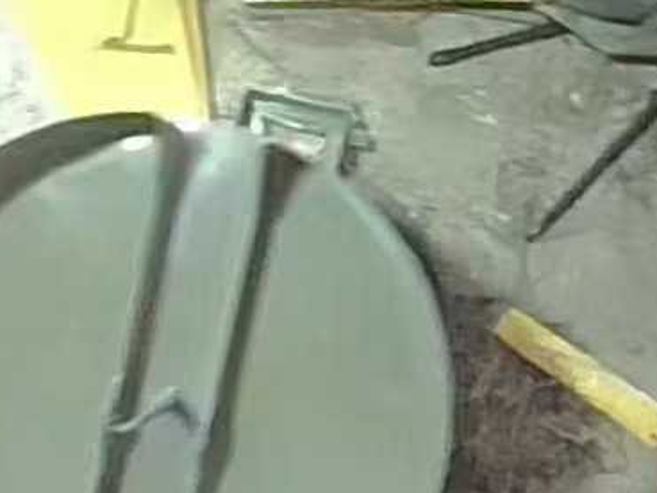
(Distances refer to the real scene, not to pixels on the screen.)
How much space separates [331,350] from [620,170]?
299 mm

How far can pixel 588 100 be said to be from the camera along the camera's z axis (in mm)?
644

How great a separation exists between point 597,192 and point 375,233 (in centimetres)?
28.1

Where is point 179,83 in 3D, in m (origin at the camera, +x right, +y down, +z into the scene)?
(-0.084, -0.093, 0.660)

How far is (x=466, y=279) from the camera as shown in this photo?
2.143 feet

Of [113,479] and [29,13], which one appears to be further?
[29,13]

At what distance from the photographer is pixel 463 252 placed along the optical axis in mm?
653

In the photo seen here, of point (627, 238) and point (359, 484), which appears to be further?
point (627, 238)

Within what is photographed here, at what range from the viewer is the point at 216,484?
1.413 feet

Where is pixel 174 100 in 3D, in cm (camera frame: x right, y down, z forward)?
(-8.8, -8.3, 66.1)

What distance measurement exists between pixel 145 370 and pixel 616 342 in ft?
1.073

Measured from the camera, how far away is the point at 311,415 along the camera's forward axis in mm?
417

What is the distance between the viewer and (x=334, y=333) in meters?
0.415

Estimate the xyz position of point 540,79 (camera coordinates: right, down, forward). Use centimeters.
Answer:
(12.4, -9.7, 64.8)

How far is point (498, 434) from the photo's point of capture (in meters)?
0.651

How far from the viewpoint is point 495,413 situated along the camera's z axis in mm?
651

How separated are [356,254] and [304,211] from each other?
0.088ft

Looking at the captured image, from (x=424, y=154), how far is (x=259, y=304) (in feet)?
0.828

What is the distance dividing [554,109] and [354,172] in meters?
0.122

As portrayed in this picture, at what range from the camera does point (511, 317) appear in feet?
2.102

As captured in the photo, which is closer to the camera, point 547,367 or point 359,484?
point 359,484
